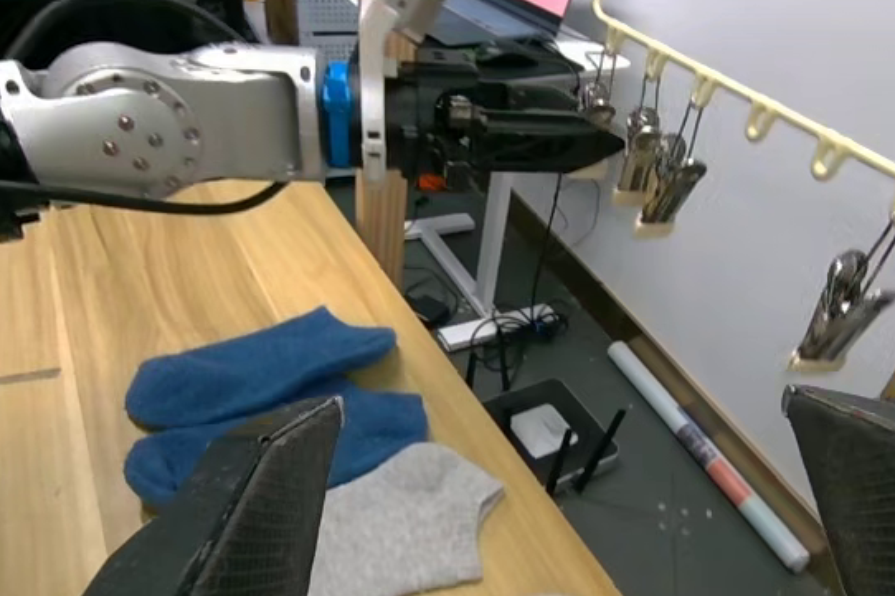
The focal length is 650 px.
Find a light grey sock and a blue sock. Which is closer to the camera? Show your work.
Light grey sock: at (398, 527), depth ≈ 38.4 cm
Blue sock: at (243, 377), depth ≈ 45.1 cm
Compare the depths: 38.4 < 45.1
Answer: light grey sock
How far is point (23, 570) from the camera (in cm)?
33.8
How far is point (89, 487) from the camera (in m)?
0.379
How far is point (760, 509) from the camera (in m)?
1.190
